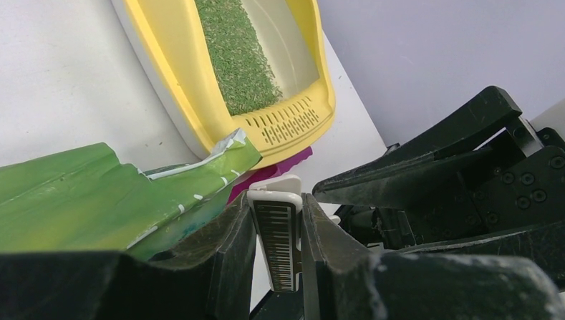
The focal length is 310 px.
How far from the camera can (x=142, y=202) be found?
0.647 ft

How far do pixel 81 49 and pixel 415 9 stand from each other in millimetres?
605

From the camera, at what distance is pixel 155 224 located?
19.0cm

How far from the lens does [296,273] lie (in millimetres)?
173

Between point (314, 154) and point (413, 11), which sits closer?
point (314, 154)

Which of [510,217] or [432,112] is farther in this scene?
[432,112]

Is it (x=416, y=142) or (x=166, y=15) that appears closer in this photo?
(x=416, y=142)

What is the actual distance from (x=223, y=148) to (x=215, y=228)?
17.2 centimetres

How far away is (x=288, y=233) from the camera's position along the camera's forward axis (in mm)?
140

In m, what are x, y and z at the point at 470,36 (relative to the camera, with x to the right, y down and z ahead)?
(0.370, -0.244, 0.598)

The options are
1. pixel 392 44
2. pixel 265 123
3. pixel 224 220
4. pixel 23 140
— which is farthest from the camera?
pixel 392 44

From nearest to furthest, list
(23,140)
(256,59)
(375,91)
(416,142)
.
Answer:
1. (416,142)
2. (23,140)
3. (256,59)
4. (375,91)

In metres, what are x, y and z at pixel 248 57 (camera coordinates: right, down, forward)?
(-0.059, -0.177, 0.540)

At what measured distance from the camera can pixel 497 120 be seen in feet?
0.52

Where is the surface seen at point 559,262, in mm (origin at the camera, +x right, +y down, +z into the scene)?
(114, 42, 124)

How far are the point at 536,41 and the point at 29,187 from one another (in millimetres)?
743

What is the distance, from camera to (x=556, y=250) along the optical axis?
0.12 meters

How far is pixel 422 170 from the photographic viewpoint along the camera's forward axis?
18.0 centimetres

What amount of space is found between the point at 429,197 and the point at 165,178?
17.9 centimetres

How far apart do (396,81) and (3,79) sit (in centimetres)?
69.4

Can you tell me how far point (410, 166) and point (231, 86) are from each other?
0.36m

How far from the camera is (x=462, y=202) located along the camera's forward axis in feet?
0.60

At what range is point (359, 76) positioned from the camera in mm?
775
